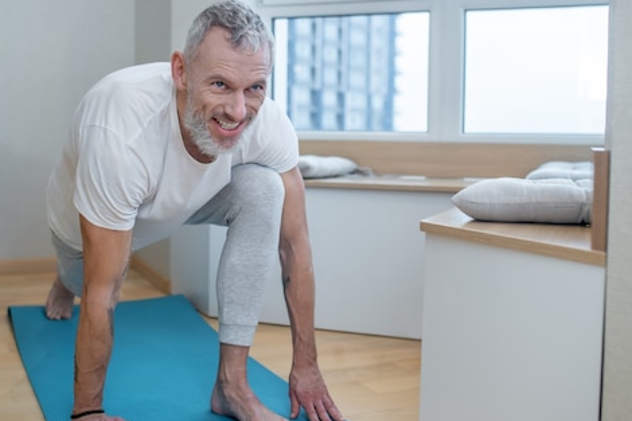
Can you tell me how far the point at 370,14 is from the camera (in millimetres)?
3005

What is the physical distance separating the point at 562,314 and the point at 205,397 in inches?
39.4

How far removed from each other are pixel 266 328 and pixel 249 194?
0.93 m

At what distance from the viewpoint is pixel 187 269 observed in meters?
3.07

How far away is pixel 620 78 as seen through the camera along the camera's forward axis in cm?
126

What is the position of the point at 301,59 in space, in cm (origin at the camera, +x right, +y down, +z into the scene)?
(-5, -58, 316)

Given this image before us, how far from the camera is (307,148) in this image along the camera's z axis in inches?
121

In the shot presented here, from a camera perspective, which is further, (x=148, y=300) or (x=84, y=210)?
(x=148, y=300)

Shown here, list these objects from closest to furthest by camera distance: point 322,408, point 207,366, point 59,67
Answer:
1. point 322,408
2. point 207,366
3. point 59,67

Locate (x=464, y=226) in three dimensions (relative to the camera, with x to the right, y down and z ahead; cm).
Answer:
(28, 3, 154)

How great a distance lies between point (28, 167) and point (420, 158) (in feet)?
5.78

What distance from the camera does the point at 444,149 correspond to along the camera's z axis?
2910 mm

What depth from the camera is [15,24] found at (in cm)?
351

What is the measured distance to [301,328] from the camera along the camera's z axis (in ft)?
6.39

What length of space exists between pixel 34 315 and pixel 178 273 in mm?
585

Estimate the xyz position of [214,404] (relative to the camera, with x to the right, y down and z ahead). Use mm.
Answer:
(-237, 452, 1922)

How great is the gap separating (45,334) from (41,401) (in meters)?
0.62

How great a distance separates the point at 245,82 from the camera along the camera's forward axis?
1.65 m

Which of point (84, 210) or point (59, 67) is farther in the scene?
point (59, 67)

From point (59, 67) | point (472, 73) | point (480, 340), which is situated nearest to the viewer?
point (480, 340)

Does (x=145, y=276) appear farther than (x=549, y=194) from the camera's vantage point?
Yes

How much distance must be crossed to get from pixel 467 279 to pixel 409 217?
112 centimetres

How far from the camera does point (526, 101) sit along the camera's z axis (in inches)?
112
